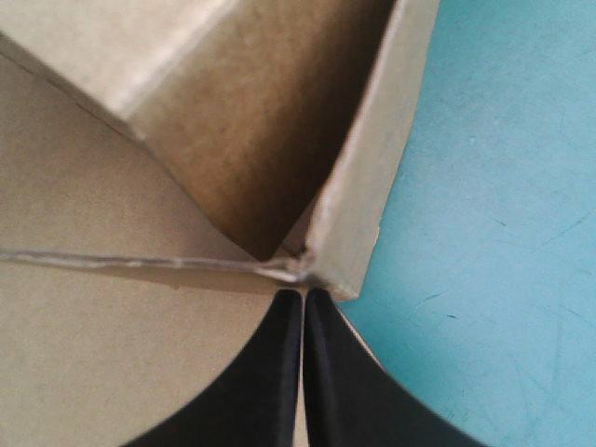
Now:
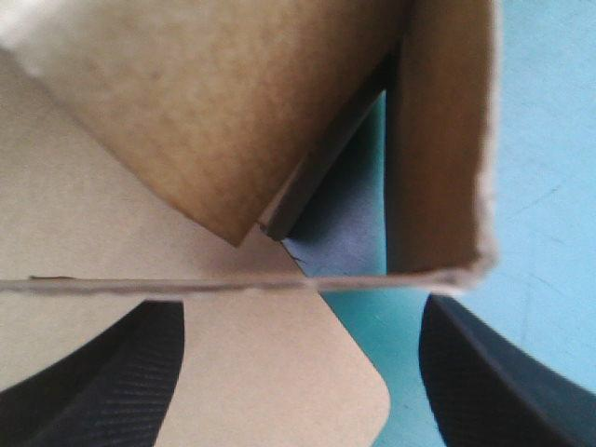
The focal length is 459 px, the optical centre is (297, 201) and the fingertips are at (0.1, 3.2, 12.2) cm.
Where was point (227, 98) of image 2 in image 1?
[271, 141]
